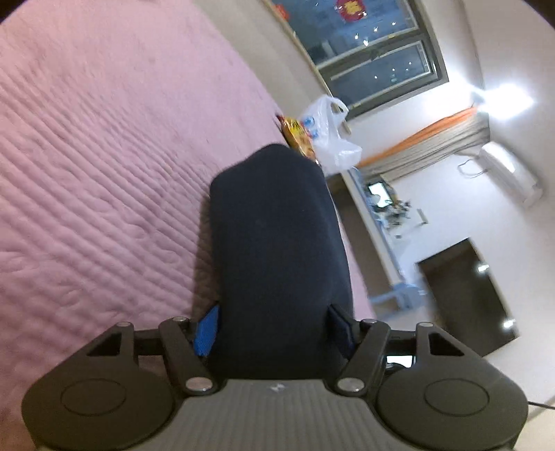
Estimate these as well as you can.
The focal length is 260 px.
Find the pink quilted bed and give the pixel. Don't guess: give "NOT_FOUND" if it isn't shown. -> <97, 166>
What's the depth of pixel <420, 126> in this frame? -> Roughly 2.10 meters
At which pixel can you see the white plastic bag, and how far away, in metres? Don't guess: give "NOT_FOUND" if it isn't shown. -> <330, 135>, 1.24 meters
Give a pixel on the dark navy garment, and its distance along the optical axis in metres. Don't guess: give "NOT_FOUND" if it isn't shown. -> <273, 243>, 0.16 meters
